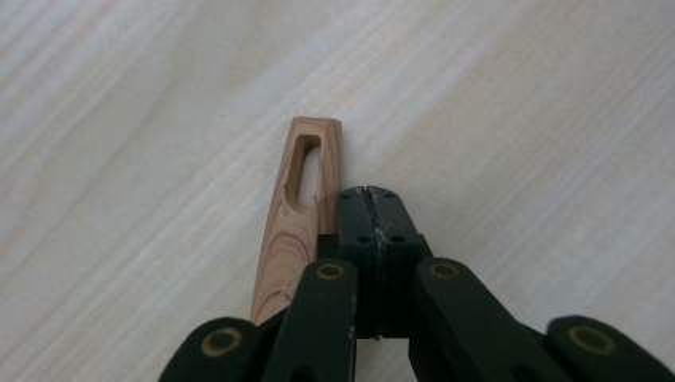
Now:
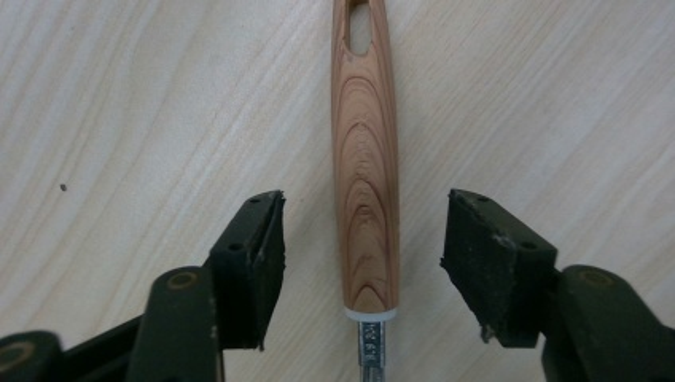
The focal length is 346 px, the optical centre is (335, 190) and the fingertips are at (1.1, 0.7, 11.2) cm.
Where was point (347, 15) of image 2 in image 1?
[299, 157]
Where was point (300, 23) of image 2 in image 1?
[240, 153]
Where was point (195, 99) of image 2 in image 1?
[105, 214]
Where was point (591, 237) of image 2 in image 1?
out of view
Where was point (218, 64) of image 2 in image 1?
[142, 181]
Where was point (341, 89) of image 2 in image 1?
[270, 245]
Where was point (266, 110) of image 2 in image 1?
[183, 241]
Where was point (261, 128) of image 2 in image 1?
[174, 260]
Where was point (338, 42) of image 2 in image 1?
[278, 188]
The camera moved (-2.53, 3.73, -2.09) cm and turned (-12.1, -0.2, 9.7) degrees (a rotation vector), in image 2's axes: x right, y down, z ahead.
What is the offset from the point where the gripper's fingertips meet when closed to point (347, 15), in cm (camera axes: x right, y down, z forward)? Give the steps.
Match in image 1: (299, 157)
Lens distortion: small
With the camera's turn undone = (299, 157) rotated by (12.1, 0.2, -9.7) degrees = (287, 88)
Disparity in y = 88 - 15 = 73 px
Pixels from centre = 88 - 190 = -102 px
Depth = (focal length * move down - pixels from centre * move ahead) / disparity = (346 * 3.73 - (-102) * (-2.09)) / 73 = (1290.58 - 213.18) / 73 = 1077.4 / 73 = 14.8 cm
Right of the camera = (x - centre x) * depth / focal length = (347 - 335) * 14.8 / 346 = 0.5 cm
Down from the camera = (y - centre y) * depth / focal length = (15 - 190) * 14.8 / 346 = -7.5 cm
From the fingertips = (right, down, depth) - fingertips = (0.5, -7.5, 14.8) - (1.1, 0.7, 11.2) = (-0.6, -8.2, 3.6) cm
Would closing now pinch that exact spot? no
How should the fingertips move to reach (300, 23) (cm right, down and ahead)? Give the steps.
Match in image 1: (240, 153)
Lens distortion: small
With the camera's turn undone = (240, 153) rotated by (12.1, 0.2, -9.7) degrees = (226, 94)
Disparity in x = 226 - 300 = -74 px
Pixels from centre = 226 - 335 = -109 px
Depth = (focal length * move right - pixels from centre * move ahead) / disparity = (346 * (-2.53) - (-109) * (-2.09)) / (-74) = (-875.38 - 227.81) / (-74) = -1103.19 / (-74) = 14.9 cm
Right of the camera = (x - centre x) * depth / focal length = (300 - 335) * 14.9 / 346 = -1.5 cm
Down from the camera = (y - centre y) * depth / focal length = (23 - 190) * 14.9 / 346 = -7.2 cm
From the fingertips = (right, down, depth) - fingertips = (-1.5, -7.2, 14.9) - (1.1, 0.7, 11.2) = (-2.6, -7.9, 3.7) cm
Would closing now pinch that exact spot? no
